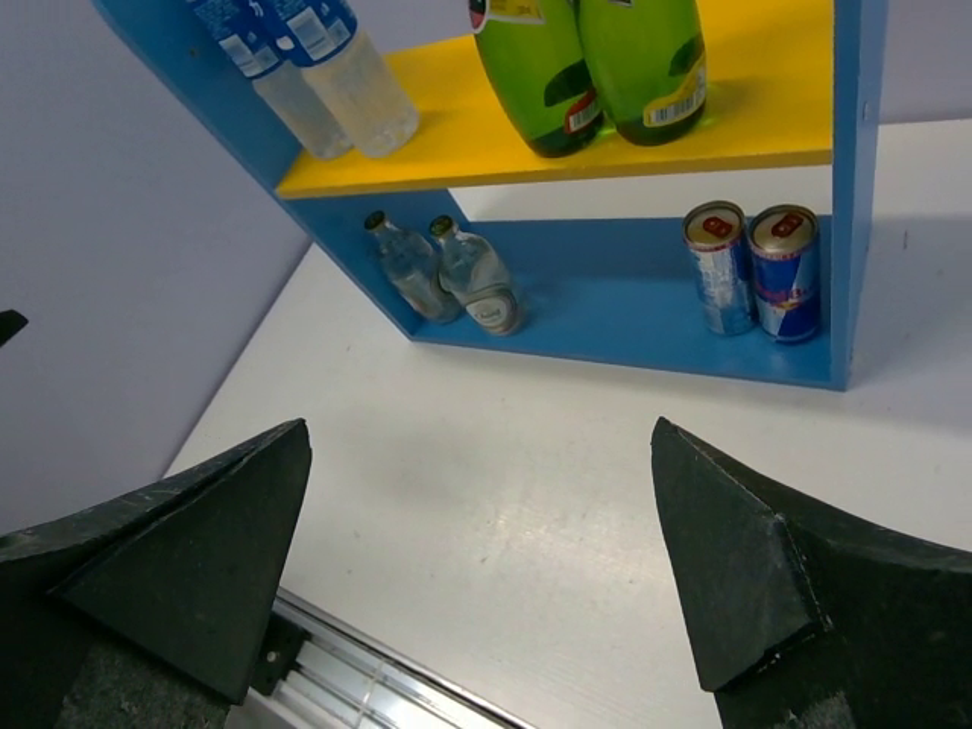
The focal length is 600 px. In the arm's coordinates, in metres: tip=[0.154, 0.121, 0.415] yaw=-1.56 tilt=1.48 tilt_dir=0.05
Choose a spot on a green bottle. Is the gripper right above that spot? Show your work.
Green bottle: pixel (643, 44)
Going straight down, the gripper lands at: (718, 658)
Error right in the image ≈ 0.060 m (measured parallel to the ground, though from here the point appears left of the landing spot)
Error up in the image ≈ 0.265 m
Image right, in the arm's axes = (cos(yaw), sin(yaw)) = (cos(-1.56), sin(-1.56)) = (0.011, -1.000)
Image up, in the arm's axes = (-sin(yaw), cos(yaw)) = (1.000, 0.011)
Move = error right × image right + error up × image up = 0.060 × (0.011, -1.000) + 0.265 × (1.000, 0.011) = (0.266, -0.057) m
New position = tip + move = (0.154, 0.121) + (0.266, -0.057) = (0.420, 0.064) m
Distance to move = √(0.266² + (-0.057)²) = 0.272 m
Lined up (within 0.02 m)? 0.272 ≥ 0.02, so no
